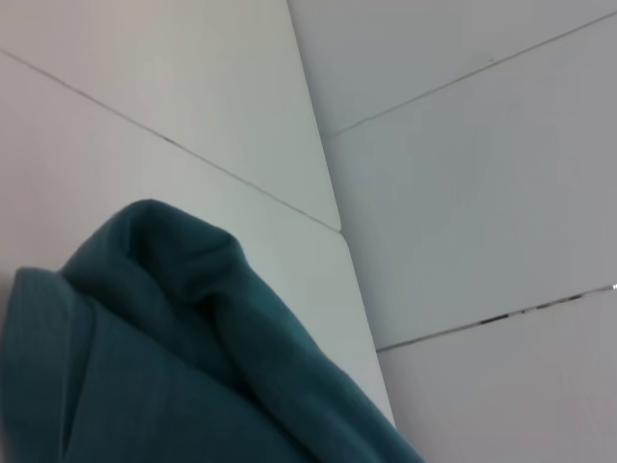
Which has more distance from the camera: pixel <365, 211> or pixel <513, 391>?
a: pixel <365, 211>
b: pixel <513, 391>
a
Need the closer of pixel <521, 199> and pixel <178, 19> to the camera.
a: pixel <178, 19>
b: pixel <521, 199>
a
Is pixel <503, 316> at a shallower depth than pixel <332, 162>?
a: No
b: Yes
b
